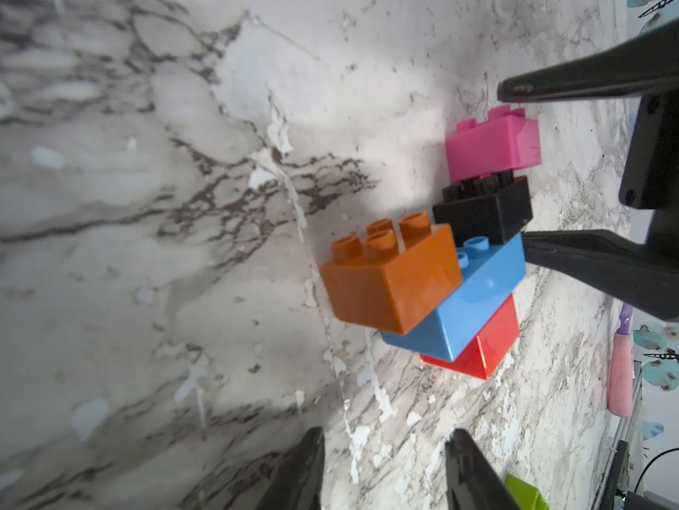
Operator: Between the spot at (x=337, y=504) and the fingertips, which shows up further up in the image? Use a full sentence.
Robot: In the image, the fingertips appear further up.
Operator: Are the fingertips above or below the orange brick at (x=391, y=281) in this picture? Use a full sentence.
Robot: In the picture, the fingertips are below the orange brick at (x=391, y=281).
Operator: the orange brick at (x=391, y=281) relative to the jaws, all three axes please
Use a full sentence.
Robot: Expressed in the hand's own frame, the displacement to the orange brick at (x=391, y=281) is 0.1 inches right, 2.0 inches up and 0.2 inches forward.
